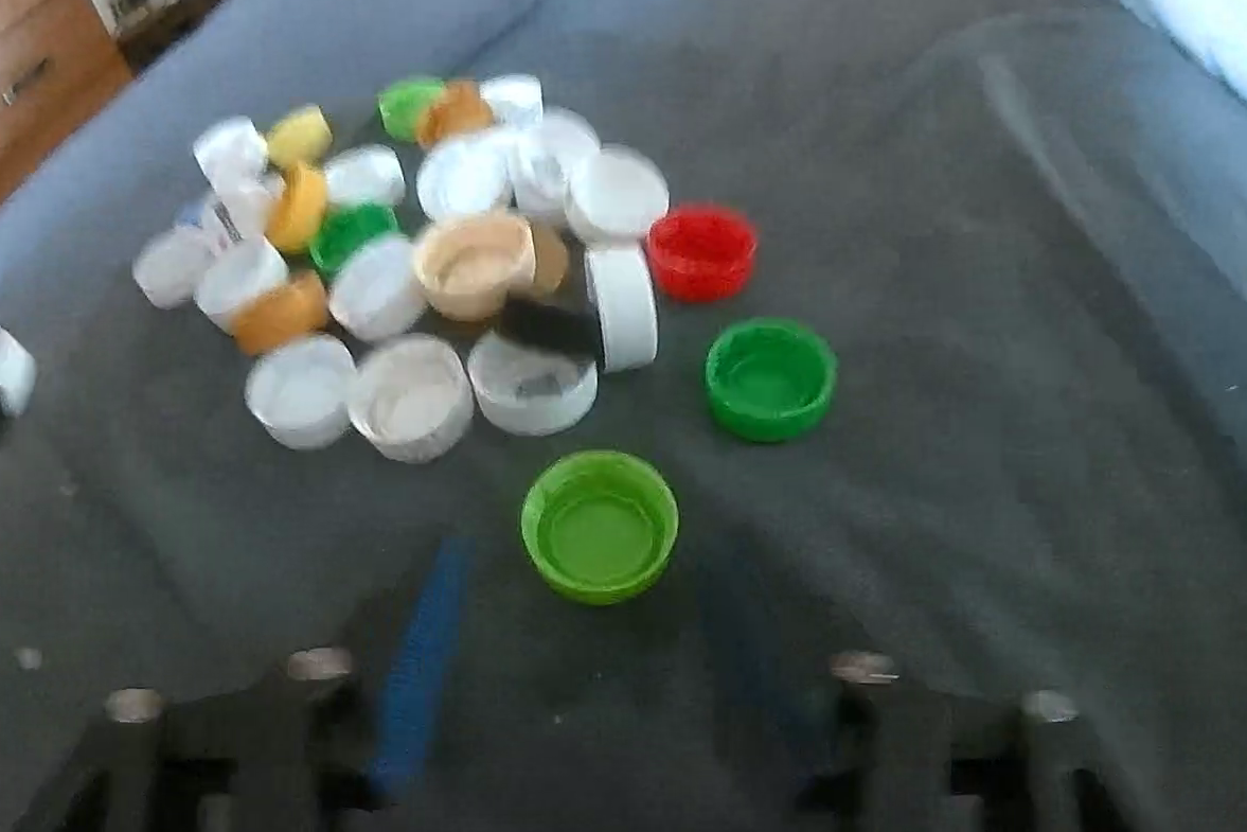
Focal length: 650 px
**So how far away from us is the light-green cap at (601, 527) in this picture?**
about 13cm

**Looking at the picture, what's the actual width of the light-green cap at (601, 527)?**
about 3cm

